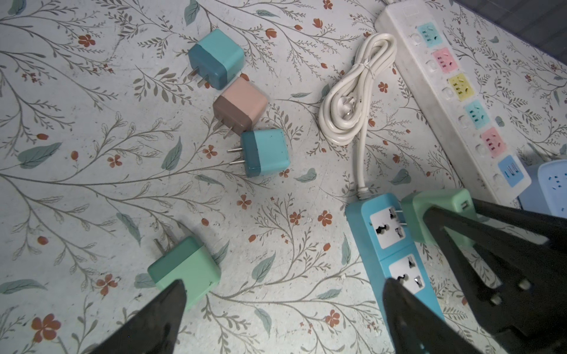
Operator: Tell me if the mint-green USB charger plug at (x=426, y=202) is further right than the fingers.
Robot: yes
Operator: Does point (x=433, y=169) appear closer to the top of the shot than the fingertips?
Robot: yes
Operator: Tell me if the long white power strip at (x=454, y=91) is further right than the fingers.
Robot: yes
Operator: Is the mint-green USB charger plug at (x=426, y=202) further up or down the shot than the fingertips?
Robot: up
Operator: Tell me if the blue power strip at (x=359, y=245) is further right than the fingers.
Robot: yes
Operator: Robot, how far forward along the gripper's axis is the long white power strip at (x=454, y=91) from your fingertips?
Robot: 0.232 m
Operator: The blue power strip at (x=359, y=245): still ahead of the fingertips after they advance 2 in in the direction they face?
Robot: yes
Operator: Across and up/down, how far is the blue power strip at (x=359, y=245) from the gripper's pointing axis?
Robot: right: 0.087 m, down: 0.078 m
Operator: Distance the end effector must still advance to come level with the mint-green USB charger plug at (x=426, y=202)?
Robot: 0.079 m
